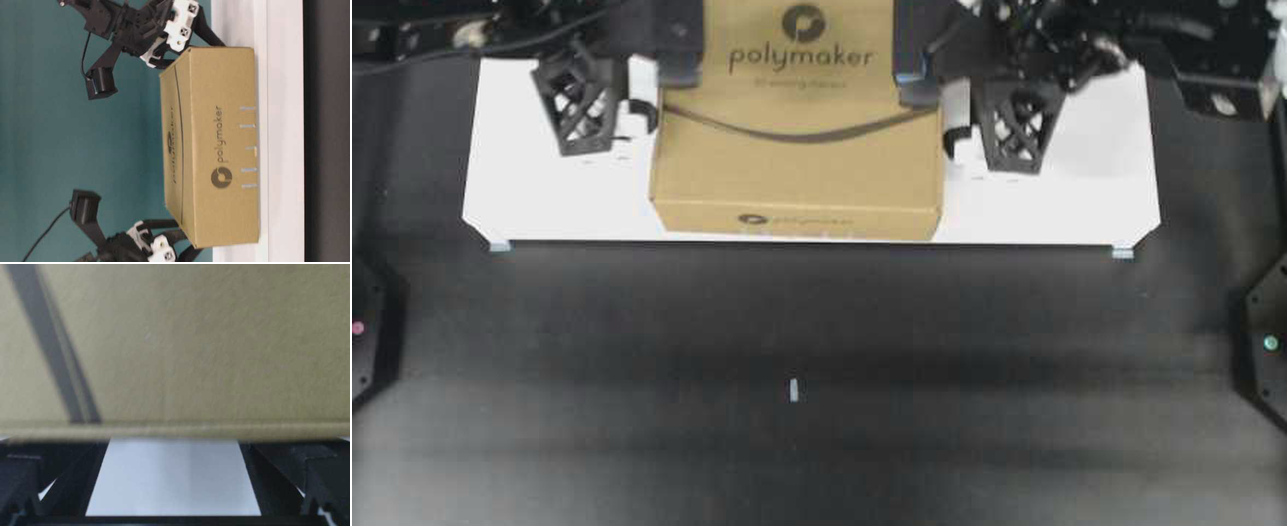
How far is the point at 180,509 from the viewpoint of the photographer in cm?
18.8

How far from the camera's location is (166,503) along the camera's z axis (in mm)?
187

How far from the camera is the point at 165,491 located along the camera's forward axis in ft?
0.61

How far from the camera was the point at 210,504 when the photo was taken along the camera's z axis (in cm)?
18.8

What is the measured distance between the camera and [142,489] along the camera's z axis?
18.7cm

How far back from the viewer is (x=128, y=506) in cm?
18.7

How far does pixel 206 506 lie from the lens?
188 millimetres
